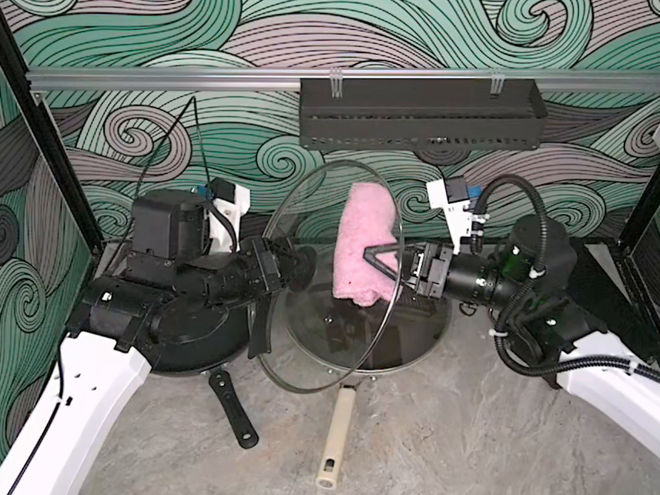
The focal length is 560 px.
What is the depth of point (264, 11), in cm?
90.7
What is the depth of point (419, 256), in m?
0.653
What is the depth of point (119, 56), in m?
0.966
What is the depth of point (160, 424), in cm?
96.0
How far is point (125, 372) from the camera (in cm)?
46.5
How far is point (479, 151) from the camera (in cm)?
111.7
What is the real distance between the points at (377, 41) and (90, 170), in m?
0.633
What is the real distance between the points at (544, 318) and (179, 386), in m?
0.655
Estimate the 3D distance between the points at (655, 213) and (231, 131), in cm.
89.3
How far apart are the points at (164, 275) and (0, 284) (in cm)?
57.9
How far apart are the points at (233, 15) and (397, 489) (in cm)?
80.6
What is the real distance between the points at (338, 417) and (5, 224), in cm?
65.4
